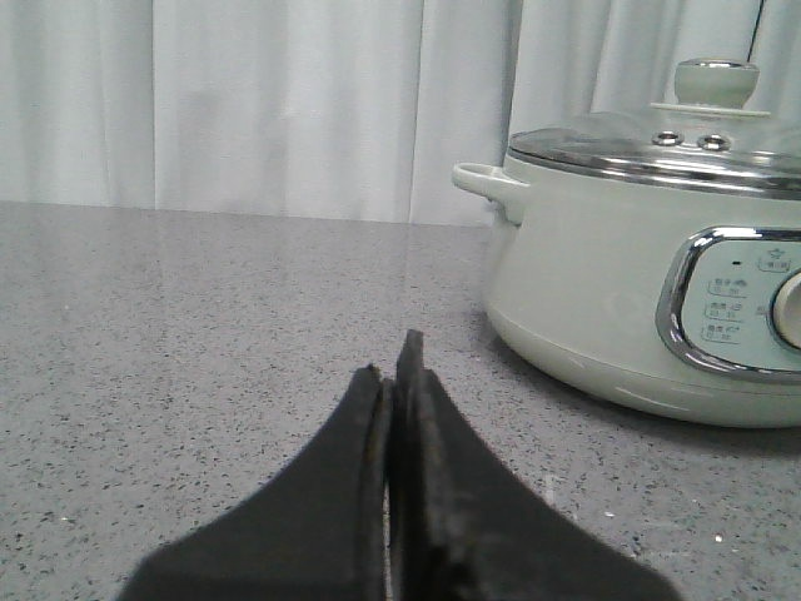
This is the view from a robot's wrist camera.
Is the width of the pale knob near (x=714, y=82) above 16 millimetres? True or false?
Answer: True
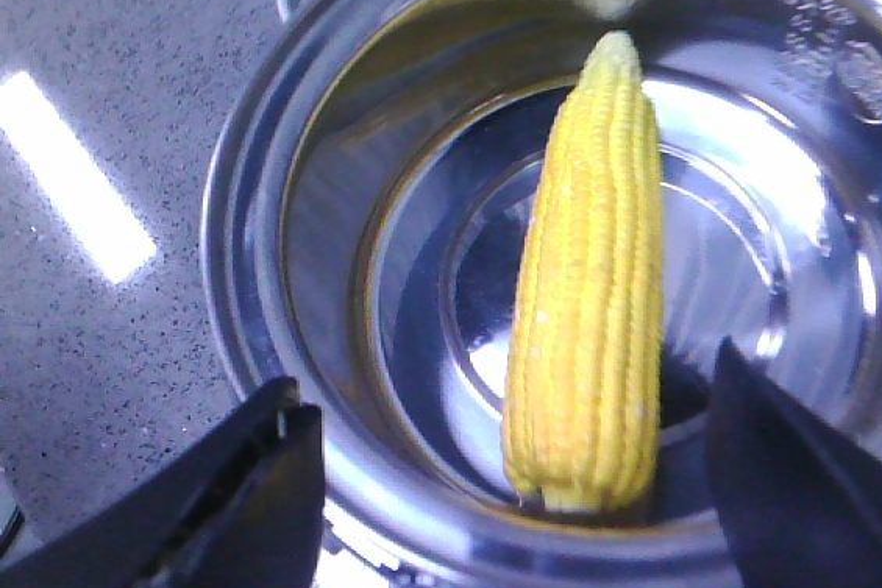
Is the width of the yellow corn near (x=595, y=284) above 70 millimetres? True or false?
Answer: False
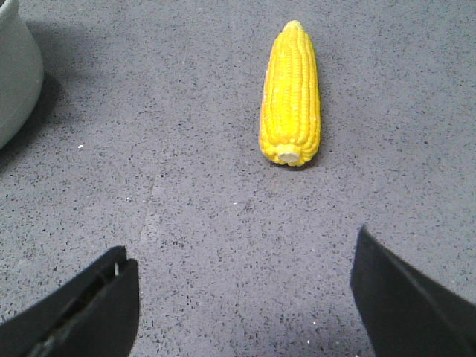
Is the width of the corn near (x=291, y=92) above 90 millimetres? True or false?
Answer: False
